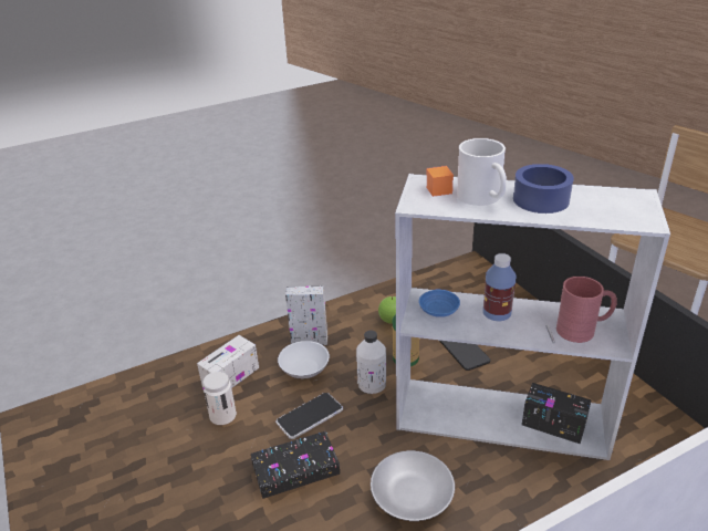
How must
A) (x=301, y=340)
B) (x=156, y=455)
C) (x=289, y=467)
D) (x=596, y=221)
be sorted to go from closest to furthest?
(x=596, y=221) → (x=289, y=467) → (x=156, y=455) → (x=301, y=340)

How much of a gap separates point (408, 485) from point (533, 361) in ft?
1.636

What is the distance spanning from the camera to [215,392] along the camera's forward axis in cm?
145.9

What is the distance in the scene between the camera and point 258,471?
1361mm

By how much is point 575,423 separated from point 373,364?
0.458 m

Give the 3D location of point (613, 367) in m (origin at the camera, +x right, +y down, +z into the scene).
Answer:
(0.556, 0.219, 1.415)

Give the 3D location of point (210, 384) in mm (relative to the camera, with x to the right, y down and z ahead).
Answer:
(-317, 264, 1464)

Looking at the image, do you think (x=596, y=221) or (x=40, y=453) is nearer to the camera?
(x=596, y=221)

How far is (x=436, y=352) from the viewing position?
169.9 cm

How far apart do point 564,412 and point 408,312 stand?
39.5 cm

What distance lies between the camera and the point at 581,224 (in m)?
1.122

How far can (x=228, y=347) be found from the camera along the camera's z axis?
1.626 meters

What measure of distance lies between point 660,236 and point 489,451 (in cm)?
60.2

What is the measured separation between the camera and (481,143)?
1.202m

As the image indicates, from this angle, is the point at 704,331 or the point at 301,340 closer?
the point at 704,331

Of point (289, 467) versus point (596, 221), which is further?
point (289, 467)

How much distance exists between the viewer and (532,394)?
1449 millimetres

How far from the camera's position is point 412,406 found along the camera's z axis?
1.536 meters

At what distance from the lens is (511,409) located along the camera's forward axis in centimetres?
151.6

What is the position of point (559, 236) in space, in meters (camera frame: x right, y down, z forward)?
(0.530, -0.076, 1.706)

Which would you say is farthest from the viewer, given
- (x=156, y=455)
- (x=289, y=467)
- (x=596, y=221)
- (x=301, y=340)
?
(x=301, y=340)

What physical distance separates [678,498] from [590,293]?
44.1 cm

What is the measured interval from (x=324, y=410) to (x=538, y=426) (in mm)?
480
